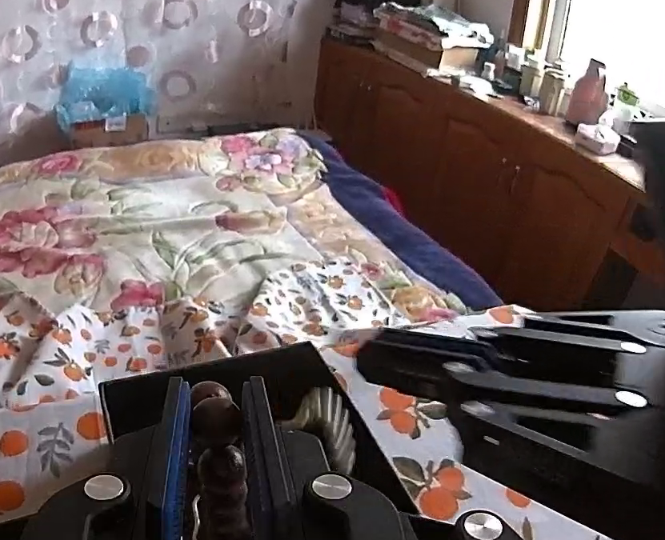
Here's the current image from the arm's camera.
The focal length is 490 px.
Question: I need to know which is nearer the camera, the spot at (230, 322) or the spot at (548, 255).
Answer: the spot at (230, 322)

Question: ok so the spot at (260, 288) and the spot at (252, 183), which one is further away from the camera in this shot
Answer: the spot at (252, 183)

Question: Along the viewing direction, how far away is the spot at (591, 500)? I need it in m.
Answer: 0.10 metres

Question: Say the depth of the spot at (282, 112). I need it in m.
Answer: 2.17 metres

